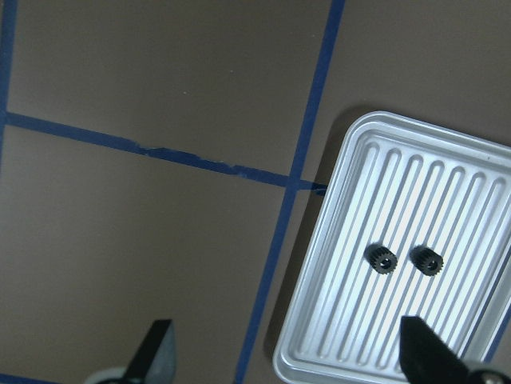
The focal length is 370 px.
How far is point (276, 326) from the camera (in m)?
0.34
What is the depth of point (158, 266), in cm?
32.3
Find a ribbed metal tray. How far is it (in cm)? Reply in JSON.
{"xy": [413, 183], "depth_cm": 31.8}
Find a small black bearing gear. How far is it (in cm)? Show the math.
Position in the image: (380, 258)
Endpoints: (369, 247), (392, 270)
Span in the image = √((392 − 369)² + (270 − 247)²) = 33 px
Physical span ≈ 2.8 cm
Distance = focal length × physical span ÷ span in the image = 370 × 2.8 ÷ 33 = 31.4 cm
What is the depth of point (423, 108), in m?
0.30
